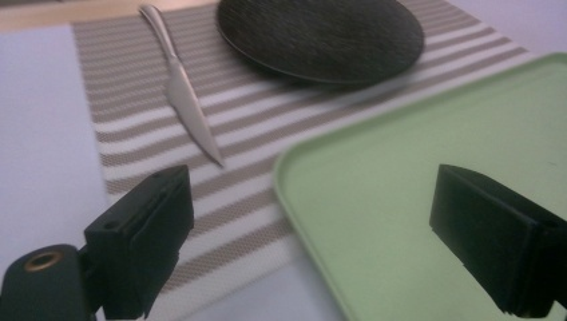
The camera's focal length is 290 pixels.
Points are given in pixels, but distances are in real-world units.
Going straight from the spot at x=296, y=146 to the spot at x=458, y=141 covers five inches.
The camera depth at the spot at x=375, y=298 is six inches.
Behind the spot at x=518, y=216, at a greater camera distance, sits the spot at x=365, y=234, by four inches.
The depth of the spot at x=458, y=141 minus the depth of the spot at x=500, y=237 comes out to six inches.
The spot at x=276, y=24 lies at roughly twelve inches from the camera.
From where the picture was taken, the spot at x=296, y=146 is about eight inches away.
